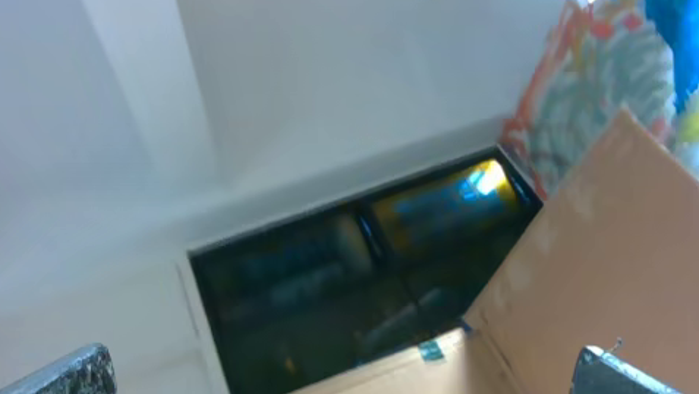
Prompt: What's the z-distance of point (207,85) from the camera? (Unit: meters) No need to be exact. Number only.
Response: 2.3

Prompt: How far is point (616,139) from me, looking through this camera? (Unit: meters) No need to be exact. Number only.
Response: 0.6

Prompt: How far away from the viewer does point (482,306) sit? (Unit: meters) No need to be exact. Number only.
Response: 1.1

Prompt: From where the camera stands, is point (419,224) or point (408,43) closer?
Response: point (408,43)

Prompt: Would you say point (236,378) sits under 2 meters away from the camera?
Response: Nope.

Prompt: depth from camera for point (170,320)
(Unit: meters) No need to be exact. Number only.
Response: 2.8

